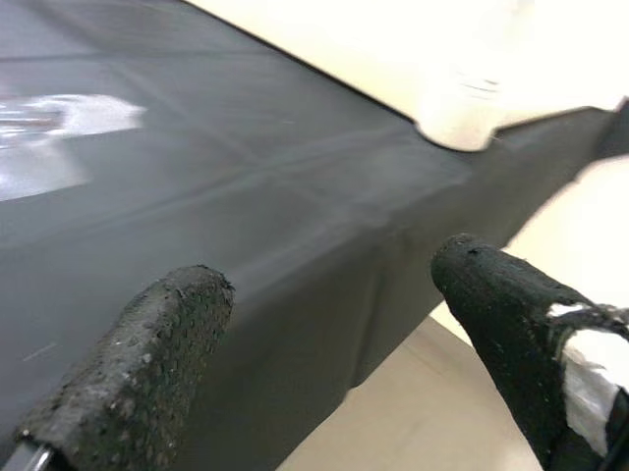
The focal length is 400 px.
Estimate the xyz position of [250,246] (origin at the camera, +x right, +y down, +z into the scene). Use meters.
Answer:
(-0.029, 0.005, 0.163)

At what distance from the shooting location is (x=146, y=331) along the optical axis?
0.212 feet

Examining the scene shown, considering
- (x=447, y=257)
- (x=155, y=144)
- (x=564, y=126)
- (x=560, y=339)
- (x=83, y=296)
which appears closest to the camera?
(x=560, y=339)

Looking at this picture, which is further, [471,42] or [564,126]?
[564,126]

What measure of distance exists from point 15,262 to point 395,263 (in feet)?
0.52

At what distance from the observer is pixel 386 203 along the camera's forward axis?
8.31 inches

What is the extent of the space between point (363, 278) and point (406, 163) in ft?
0.35

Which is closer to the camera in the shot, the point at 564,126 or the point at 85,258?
the point at 85,258

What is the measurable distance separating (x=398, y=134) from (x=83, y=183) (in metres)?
0.21

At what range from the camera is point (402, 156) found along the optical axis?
26.6cm

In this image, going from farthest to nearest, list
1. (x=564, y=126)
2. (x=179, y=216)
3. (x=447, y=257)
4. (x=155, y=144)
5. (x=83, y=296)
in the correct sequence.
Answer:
(x=564, y=126) → (x=155, y=144) → (x=179, y=216) → (x=83, y=296) → (x=447, y=257)

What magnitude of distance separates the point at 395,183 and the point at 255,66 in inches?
8.24

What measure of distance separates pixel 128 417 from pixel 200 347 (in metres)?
0.03

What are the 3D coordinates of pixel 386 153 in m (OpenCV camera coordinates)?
(0.045, -0.054, 0.265)

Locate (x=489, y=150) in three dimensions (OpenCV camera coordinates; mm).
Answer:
(132, -65, 306)

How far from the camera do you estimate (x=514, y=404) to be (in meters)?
0.07

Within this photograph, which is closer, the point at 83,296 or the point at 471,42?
the point at 83,296

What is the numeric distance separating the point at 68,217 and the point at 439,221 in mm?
184

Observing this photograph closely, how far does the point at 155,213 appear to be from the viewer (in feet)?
0.55

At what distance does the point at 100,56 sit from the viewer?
30.6cm

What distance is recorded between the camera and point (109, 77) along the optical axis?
0.28 meters

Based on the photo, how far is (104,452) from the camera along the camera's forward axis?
2.00 inches

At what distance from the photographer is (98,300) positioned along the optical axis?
0.419 ft
